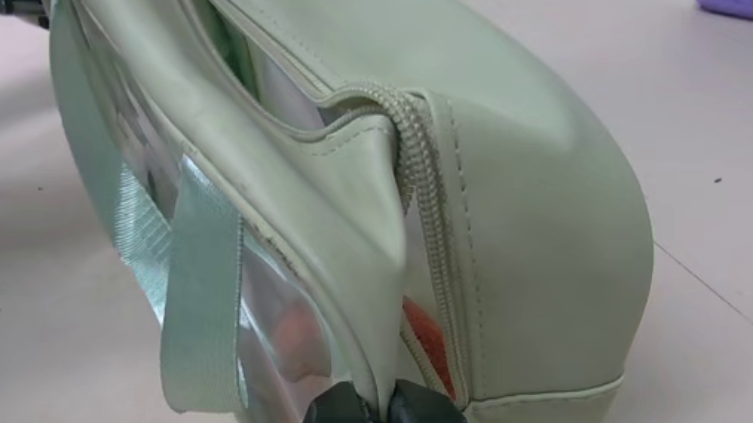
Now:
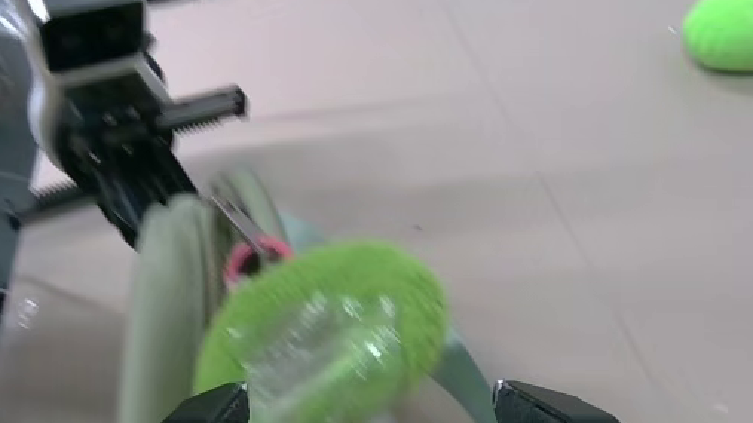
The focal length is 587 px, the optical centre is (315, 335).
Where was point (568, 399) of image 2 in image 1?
on the gripper
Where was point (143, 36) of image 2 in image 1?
out of view
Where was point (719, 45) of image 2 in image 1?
out of view
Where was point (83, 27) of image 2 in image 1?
out of view
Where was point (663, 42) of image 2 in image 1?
out of view
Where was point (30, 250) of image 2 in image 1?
out of view
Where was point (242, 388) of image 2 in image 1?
on the gripper
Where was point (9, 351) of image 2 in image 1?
out of view
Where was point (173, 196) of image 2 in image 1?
out of view
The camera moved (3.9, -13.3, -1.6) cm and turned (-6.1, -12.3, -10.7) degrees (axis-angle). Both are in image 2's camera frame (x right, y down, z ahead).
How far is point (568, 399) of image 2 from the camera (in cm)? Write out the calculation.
In image 1: it moves with the camera, so can't triangulate
Estimated depth ≈ 8.7 cm
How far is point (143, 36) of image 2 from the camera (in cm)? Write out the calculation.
In image 1: out of view, so can't triangulate
Estimated depth ≈ 23.5 cm
